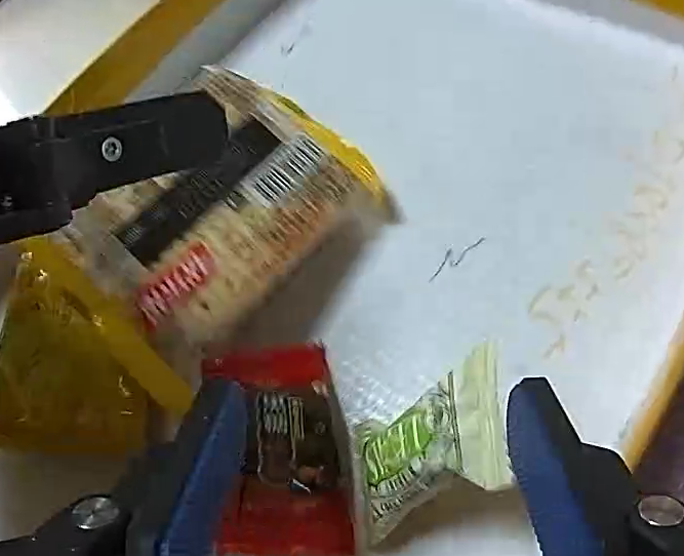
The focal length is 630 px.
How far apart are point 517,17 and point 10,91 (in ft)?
7.175

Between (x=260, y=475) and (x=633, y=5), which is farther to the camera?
(x=633, y=5)

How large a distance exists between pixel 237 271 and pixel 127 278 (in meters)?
0.031

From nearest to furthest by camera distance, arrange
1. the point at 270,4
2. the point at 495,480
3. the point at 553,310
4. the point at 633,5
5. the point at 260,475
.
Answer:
the point at 495,480, the point at 260,475, the point at 553,310, the point at 633,5, the point at 270,4

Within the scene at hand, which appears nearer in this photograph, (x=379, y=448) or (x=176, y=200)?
(x=379, y=448)

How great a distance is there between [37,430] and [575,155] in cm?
19.5

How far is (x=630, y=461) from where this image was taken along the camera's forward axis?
0.367ft

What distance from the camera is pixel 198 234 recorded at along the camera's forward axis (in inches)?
6.91

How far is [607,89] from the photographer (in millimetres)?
207

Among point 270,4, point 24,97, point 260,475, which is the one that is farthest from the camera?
point 24,97

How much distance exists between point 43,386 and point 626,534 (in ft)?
0.540

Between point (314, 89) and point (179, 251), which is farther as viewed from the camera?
point (314, 89)

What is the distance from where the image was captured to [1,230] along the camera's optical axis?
9.9 cm

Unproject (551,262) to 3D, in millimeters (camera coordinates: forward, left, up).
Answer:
(182, -63, 4)

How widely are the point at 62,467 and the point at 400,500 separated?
114mm

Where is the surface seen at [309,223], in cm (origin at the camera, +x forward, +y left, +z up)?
(18.4, 1.0, 1.6)

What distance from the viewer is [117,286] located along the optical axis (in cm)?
16.6

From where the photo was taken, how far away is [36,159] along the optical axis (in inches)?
3.76

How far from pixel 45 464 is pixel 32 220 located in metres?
0.124

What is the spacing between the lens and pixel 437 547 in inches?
5.90

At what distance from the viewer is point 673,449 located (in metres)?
0.147

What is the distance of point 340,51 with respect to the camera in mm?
253

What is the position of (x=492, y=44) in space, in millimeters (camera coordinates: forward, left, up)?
(232, -59, 92)
